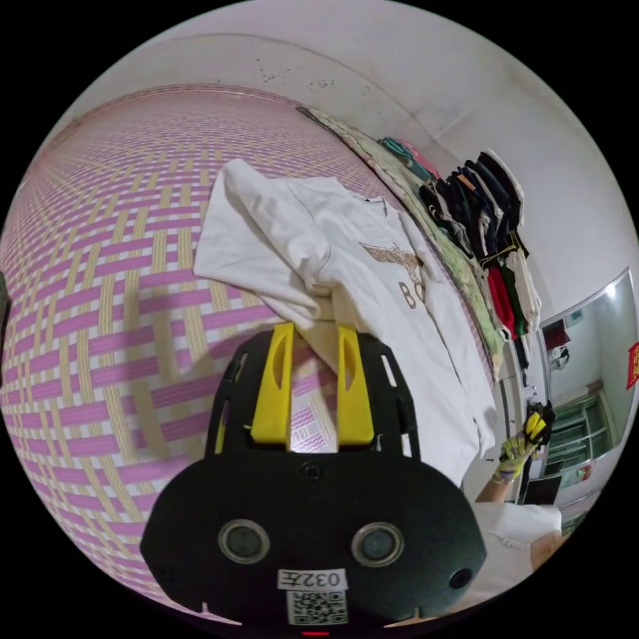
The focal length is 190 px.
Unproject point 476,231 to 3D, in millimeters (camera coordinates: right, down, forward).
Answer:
(751, -460, 656)

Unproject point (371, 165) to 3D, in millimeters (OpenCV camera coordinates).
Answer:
(244, -804, 712)

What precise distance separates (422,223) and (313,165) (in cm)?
50.0

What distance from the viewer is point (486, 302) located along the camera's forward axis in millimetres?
605

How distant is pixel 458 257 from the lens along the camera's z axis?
638mm

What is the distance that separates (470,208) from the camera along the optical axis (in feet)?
1.857

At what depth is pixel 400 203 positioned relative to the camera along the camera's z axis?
67.9cm

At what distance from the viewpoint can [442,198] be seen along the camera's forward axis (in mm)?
618

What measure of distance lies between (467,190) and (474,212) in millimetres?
104

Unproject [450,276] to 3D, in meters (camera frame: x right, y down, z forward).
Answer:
(0.492, -0.190, 0.603)

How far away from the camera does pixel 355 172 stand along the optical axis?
1.832ft

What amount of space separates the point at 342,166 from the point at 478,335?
80.5cm

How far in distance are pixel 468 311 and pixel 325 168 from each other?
2.235 feet

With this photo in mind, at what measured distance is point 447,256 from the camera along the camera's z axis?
61.3cm

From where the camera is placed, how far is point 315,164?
41.6 cm

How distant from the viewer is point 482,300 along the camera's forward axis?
1.981 ft
